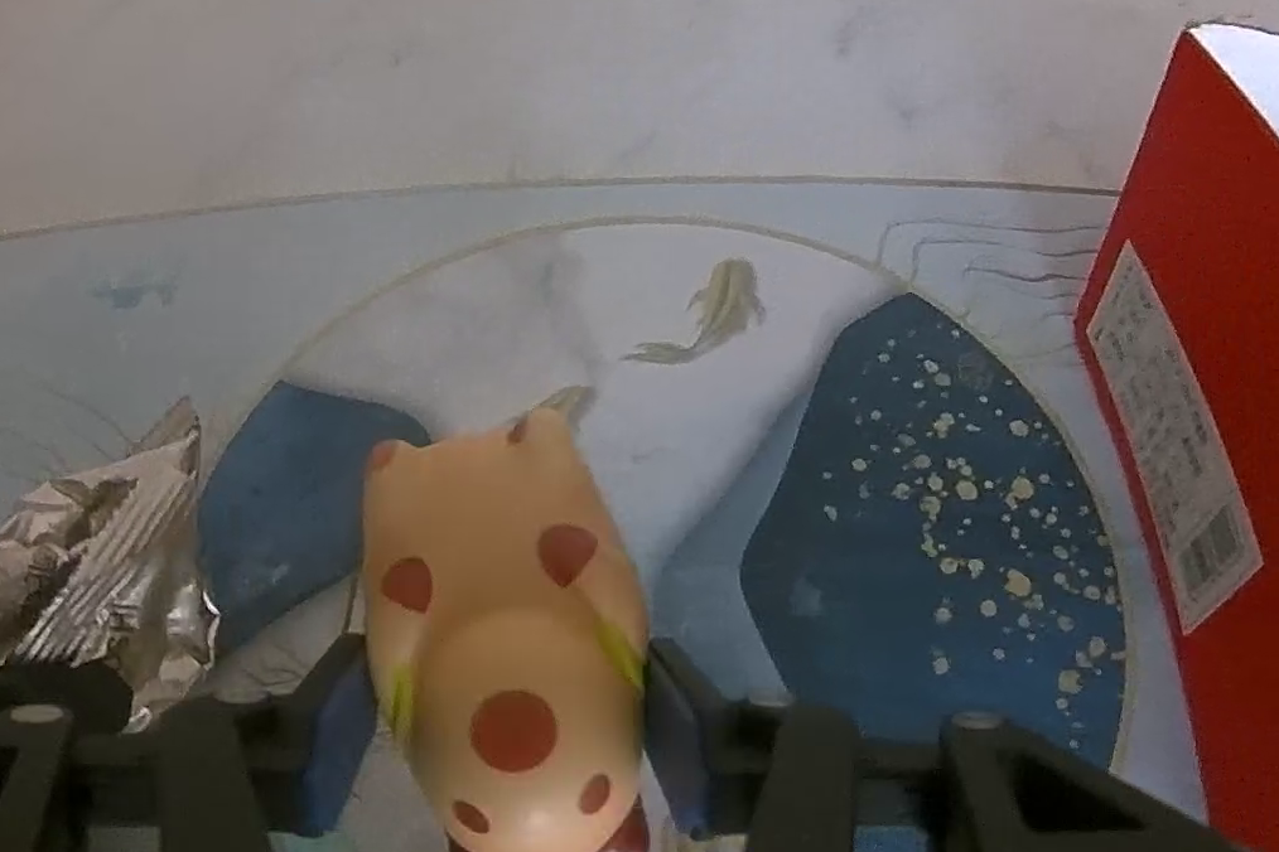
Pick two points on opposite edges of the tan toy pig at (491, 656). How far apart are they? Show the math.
Physical span: about 3.9 cm
Endpoints: (374, 680), (645, 625)
Span in the image = sqrt((645 - 374)^2 + (680 - 625)^2) = 277 px
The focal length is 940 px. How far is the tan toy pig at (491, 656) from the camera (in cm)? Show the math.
Distance from the camera = focal length * physical span / span in the image = 940 * 3.9 / 277 = 13.2 cm
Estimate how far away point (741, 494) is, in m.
0.236
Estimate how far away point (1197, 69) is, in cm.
16.7
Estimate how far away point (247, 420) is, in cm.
26.8
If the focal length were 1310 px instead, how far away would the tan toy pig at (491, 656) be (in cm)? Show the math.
Distance from the camera = focal length * physical span / span in the image = 1310 * 3.9 / 277 = 18.4 cm
